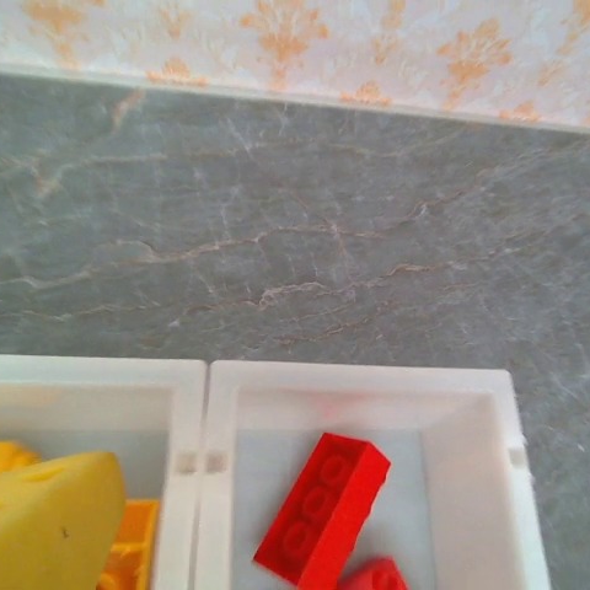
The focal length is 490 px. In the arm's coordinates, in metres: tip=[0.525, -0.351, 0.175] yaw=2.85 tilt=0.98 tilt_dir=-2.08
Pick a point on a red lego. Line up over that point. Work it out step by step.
Red lego: pixel (309, 543)
Going straight down, the gripper lands at: (263, 520)
Gap right in the image ≈ 0.015 m
Gap up in the image ≈ -0.010 m
Image right, in the arm's axes = (cos(yaw), sin(yaw)) = (cos(2.85), sin(2.85)) = (-0.958, 0.287)
Image up, in the arm's axes = (-sin(yaw), cos(yaw)) = (-0.287, -0.958)
Move = gap right * image right + gap up * image up = 0.015 * (-0.958, 0.287) + (-0.010) * (-0.287, -0.958) = (-0.011, 0.014) m
Goal = tip + move = (0.525, -0.351) + (-0.011, 0.014) = (0.514, -0.337) m
Length of the move = sqrt((-0.011)^2 + 0.014^2) = 0.018 m
Lined up before the move (within 0.02 m)? 0.018 < 0.02, so yes
